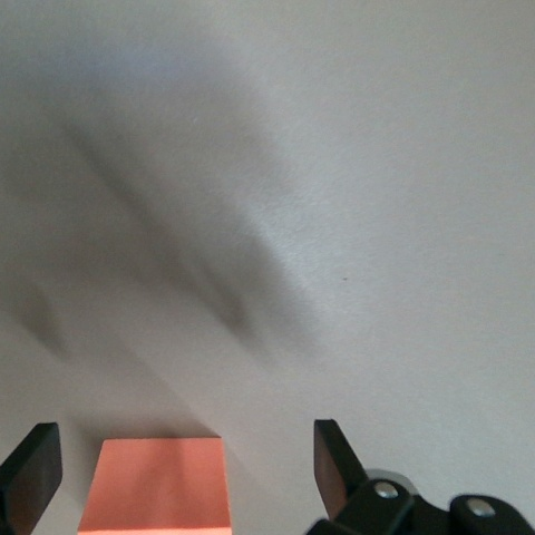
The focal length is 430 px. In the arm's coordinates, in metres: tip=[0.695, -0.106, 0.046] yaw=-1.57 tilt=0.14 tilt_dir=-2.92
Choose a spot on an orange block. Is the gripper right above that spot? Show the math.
Orange block: pixel (155, 485)
Going straight down, the gripper lands at: (190, 364)
Offset right in the image ≈ -0.017 m
Offset up in the image ≈ -0.042 m
Image right, in the arm's axes = (cos(yaw), sin(yaw)) = (cos(-1.57), sin(-1.57)) = (0.001, -1.000)
Image up, in the arm's axes = (-sin(yaw), cos(yaw)) = (1.000, 0.001)
Move = offset right × image right + offset up × image up = -0.017 × (0.001, -1.000) + (-0.042) × (1.000, 0.001) = (-0.042, 0.017) m
New position = tip + move = (0.695, -0.106) + (-0.042, 0.017) = (0.653, -0.089) m
Distance to move = √((-0.042)² + 0.017²) = 0.045 m
Lined up (within 0.02 m)? 0.045 ≥ 0.02, so no
